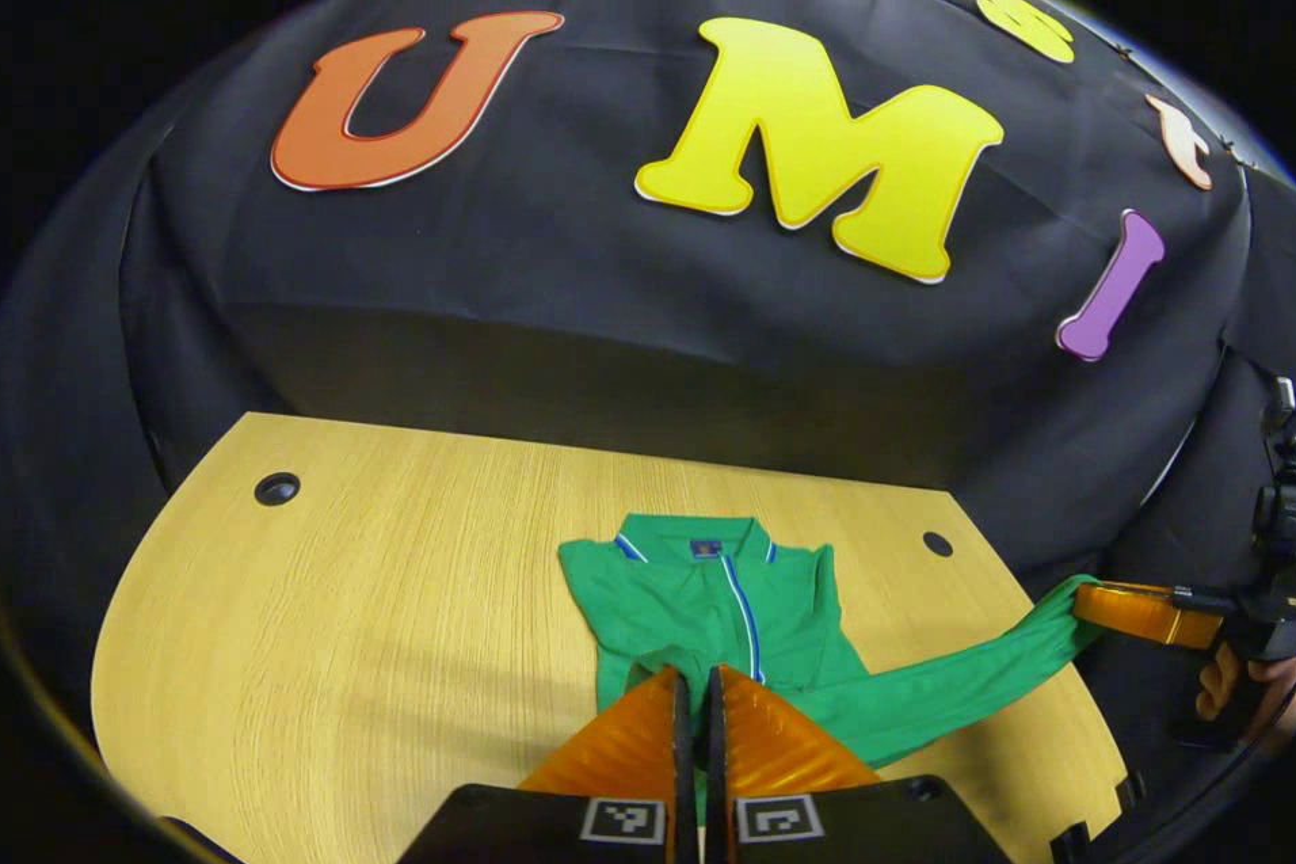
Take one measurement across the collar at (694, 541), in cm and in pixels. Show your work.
Actual size ≈ 16.7 cm
Edge pixels: (616, 539), (773, 544)
Apparent size = √((773 - 616)² + (544 - 539)²) = 157 px
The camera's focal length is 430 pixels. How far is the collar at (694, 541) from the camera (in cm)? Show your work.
Distance from the camera = focal length · actual size / apparent size = 430 · 16.7 / 157 = 45.7 cm
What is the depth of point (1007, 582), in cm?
52.3
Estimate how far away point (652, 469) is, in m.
0.523
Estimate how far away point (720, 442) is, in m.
0.514
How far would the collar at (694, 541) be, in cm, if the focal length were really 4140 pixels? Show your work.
Distance from the camera = focal length · actual size / apparent size = 4140 · 16.7 / 157 = 440.4 cm
